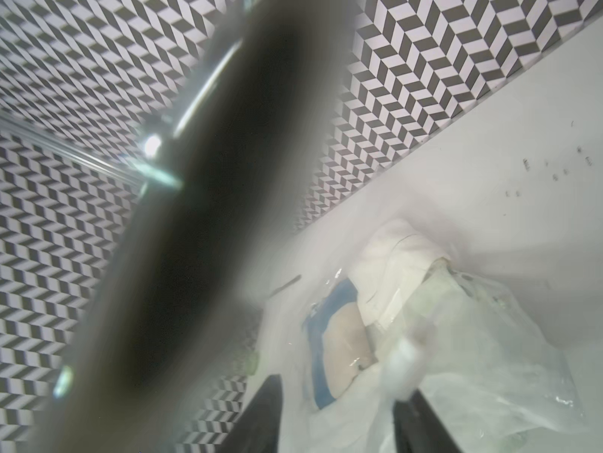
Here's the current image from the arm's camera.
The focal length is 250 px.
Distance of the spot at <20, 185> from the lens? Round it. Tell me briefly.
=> The spot at <20, 185> sits about 59 centimeters away.
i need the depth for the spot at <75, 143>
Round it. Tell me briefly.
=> About 64 centimeters from the camera.
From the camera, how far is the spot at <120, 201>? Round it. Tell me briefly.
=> I'd say 71 centimeters.
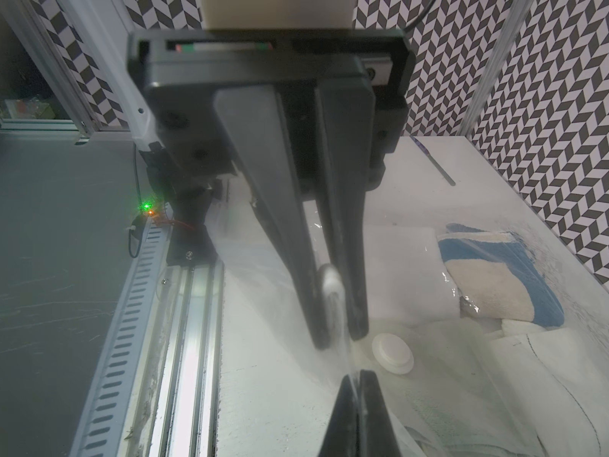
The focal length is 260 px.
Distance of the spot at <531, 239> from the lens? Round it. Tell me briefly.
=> The spot at <531, 239> sits about 52 centimeters away.
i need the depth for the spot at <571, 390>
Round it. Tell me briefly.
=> About 29 centimeters from the camera.
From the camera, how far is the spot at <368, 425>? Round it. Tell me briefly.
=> I'd say 6 centimeters.
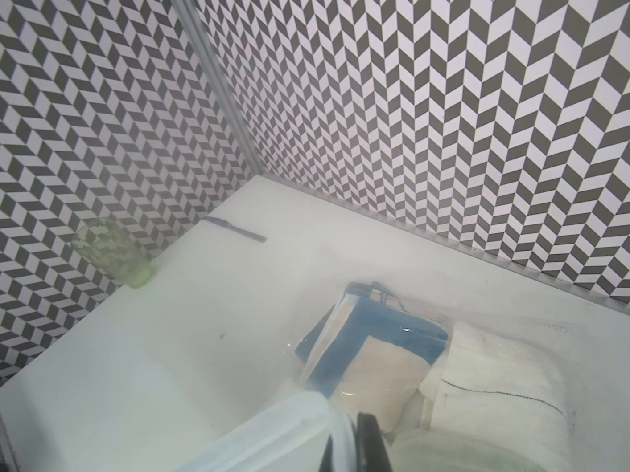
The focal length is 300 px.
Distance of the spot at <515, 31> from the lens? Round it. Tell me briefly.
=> The spot at <515, 31> sits about 31 centimeters away.
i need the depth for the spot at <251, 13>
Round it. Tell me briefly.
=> About 54 centimeters from the camera.
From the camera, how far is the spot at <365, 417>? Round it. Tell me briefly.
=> I'd say 9 centimeters.
